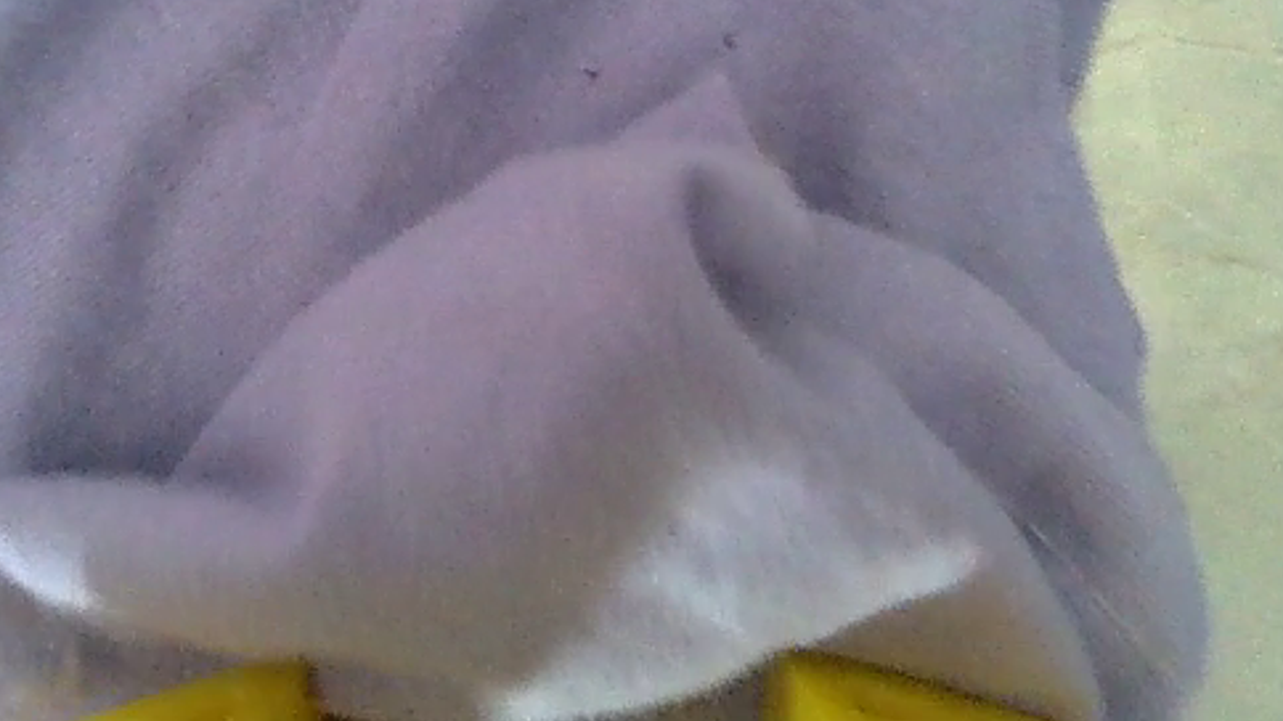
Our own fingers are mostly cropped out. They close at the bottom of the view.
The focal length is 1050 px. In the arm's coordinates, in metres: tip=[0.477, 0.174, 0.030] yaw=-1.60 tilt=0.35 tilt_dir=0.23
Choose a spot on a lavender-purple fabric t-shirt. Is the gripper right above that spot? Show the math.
Lavender-purple fabric t-shirt: at (542, 337)
Where the gripper would land: (545, 709)
Offset right in the image ≈ 0.001 m
Offset up in the image ≈ 0.034 m
Image right, in the arm's axes = (cos(yaw), sin(yaw)) = (cos(-1.60), sin(-1.60)) = (-0.029, -1.000)
Image up, in the arm's axes = (-sin(yaw), cos(yaw)) = (1.000, -0.029)
Move = offset right * image right + offset up * image up = 0.001 * (-0.029, -1.000) + 0.034 * (1.000, -0.029) = (0.034, -0.002) m
Goal = tip + move = (0.477, 0.174) + (0.034, -0.002) = (0.511, 0.172) m
Distance to move = sqrt(0.034^2 + (-0.002)^2) = 0.034 m
Lined up (within 0.02 m)? 0.034 >= 0.02, so no
